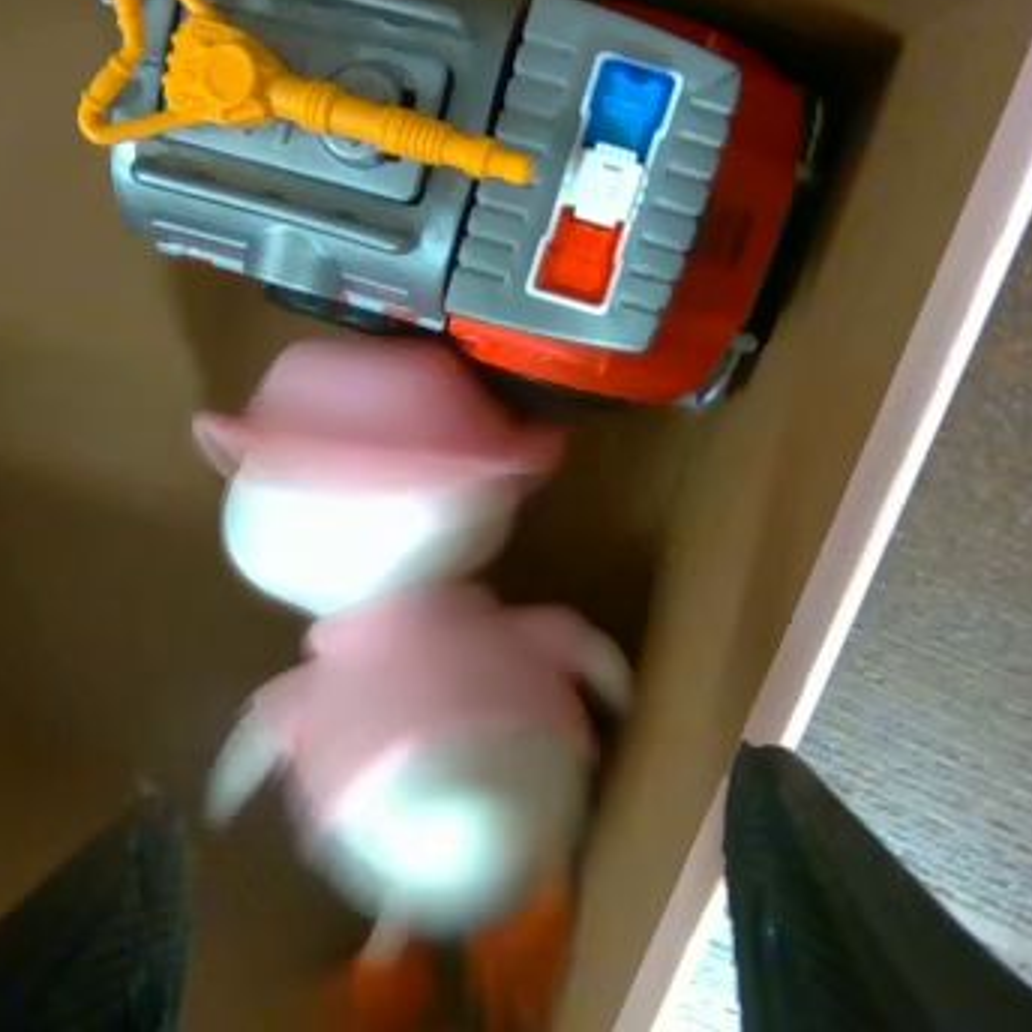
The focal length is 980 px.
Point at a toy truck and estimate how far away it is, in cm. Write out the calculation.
Position in the image: (583, 268)
Endpoints: (122, 78), (779, 242)
Apparent span = sqrt((779 - 122)**2 + (242 - 78)**2) = 677 px
Actual span ~ 10.2 cm
Depth = focal length * actual span / apparent span = 980 * 10.2 / 677 = 14.8 cm
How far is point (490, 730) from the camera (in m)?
0.15
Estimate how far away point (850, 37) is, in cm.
14.0
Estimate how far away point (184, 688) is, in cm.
22.5
